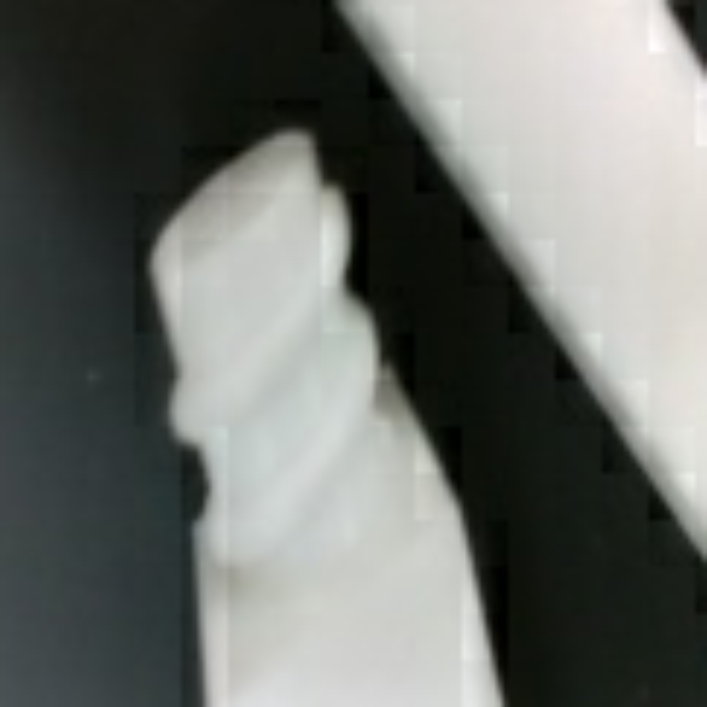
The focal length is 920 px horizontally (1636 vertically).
How far is point [248, 429] from me, looking through this camera?
About 4.2 inches
At what distance from the camera does point [441, 8] appear?
About 4.1 inches
10 inches: is point [295, 131] farther than that from the camera? Reply YES or NO.
NO
how far away is point [546, 154] from the camera in this shot
About 4.3 inches
How far from the camera would you say point [219, 312] is?
About 4.1 inches
If I'm looking through this camera, how far away is point [540, 2]?
About 4.1 inches
